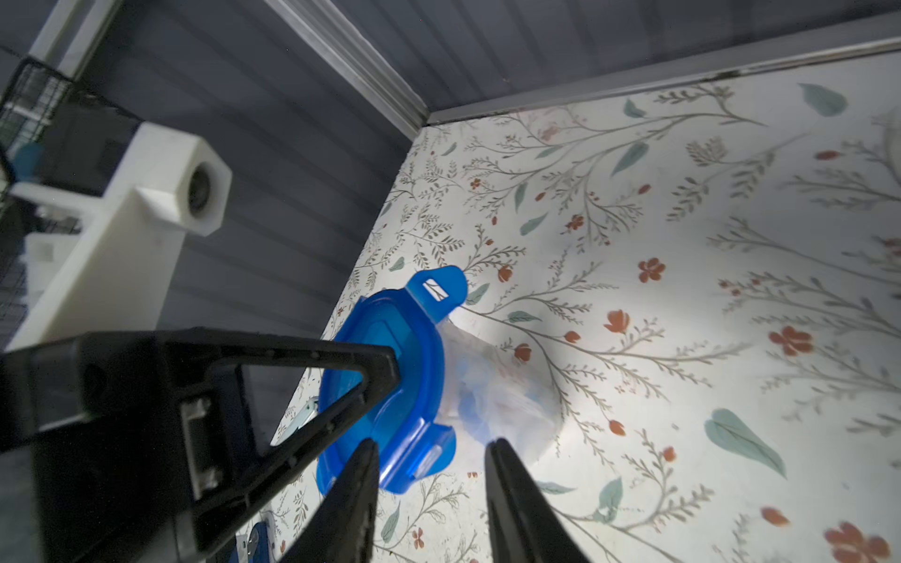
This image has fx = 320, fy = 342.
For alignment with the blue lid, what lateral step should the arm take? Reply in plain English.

Maybe 2.2 cm left.

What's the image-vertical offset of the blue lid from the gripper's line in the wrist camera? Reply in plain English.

Nudge it 0.3 cm up.

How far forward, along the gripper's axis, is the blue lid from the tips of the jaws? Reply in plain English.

6.4 cm more.

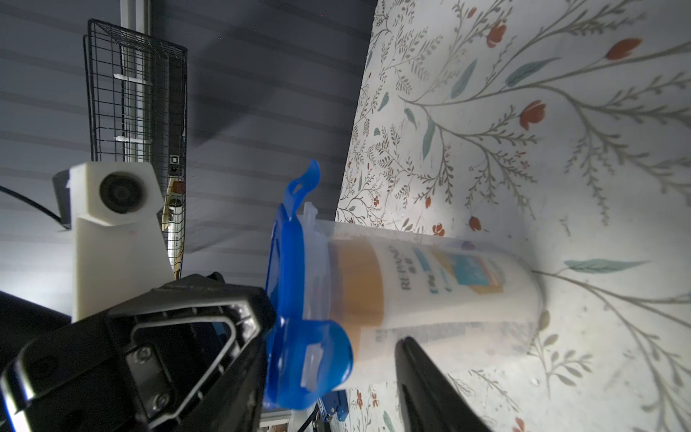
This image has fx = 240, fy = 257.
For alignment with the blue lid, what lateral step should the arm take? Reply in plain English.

Maybe 1.0 cm left.

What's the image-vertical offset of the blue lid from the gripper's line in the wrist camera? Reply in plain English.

Nudge it 1.0 cm up.

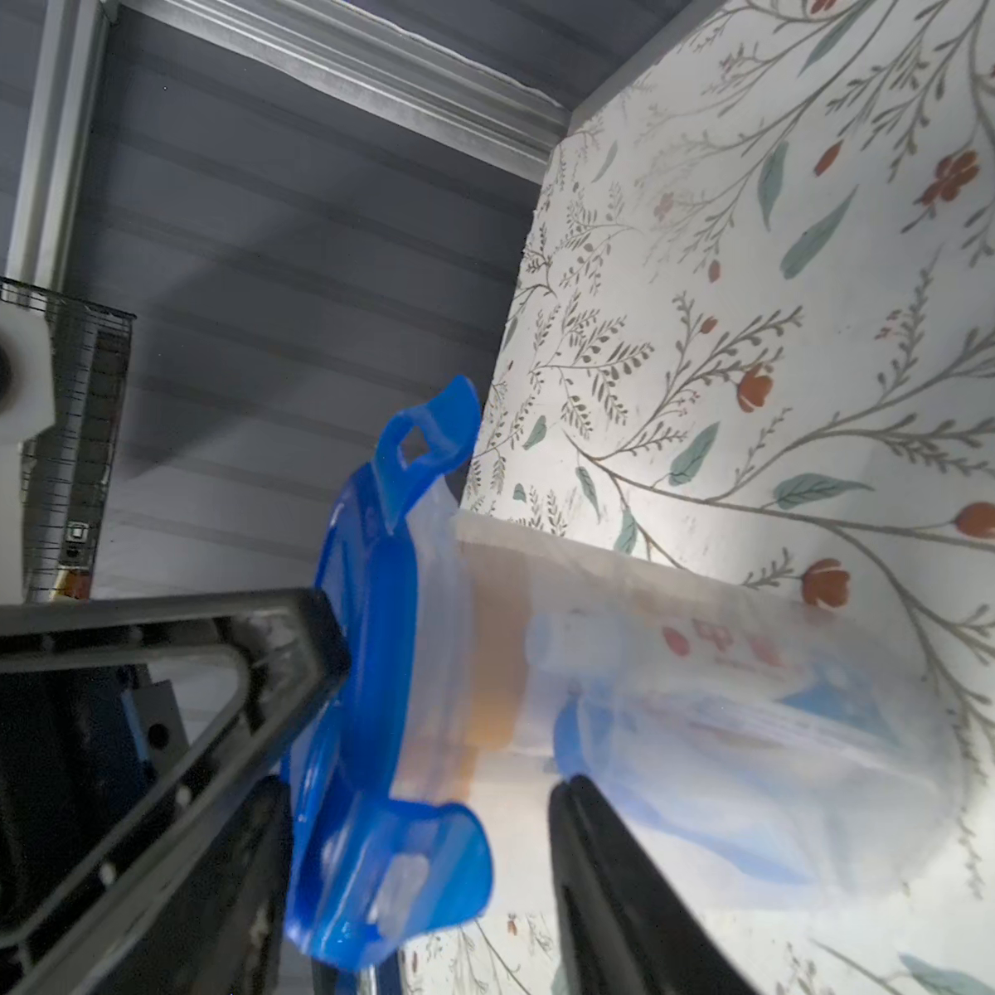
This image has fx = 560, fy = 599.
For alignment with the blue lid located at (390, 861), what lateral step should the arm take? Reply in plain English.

Maybe 0.6 cm left.

